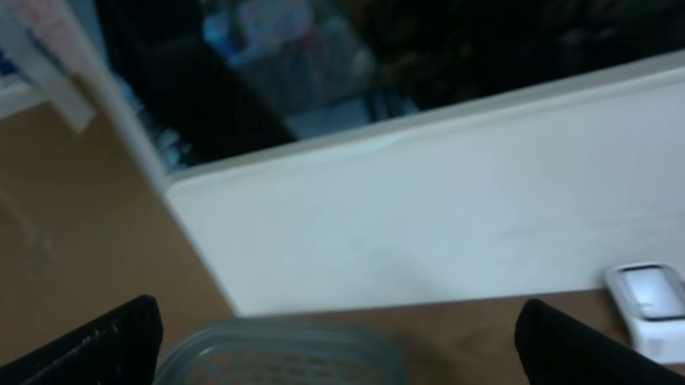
Measured from the camera, point (259, 61) is 560 mm away.
Point (514, 138) is at a depth of 531 mm.
Of point (208, 261) and point (670, 159), the more distant from the viewpoint is point (208, 261).
Point (228, 115) appears at a camera distance of 620 mm.
